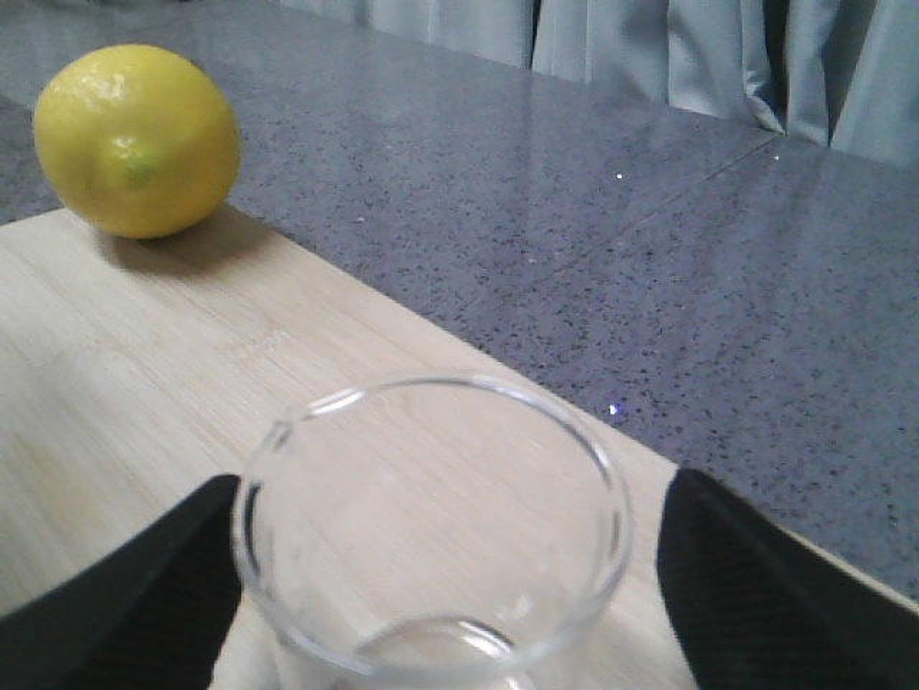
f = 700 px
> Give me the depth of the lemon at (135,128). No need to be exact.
approx. 8 in
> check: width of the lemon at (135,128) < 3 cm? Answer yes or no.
no
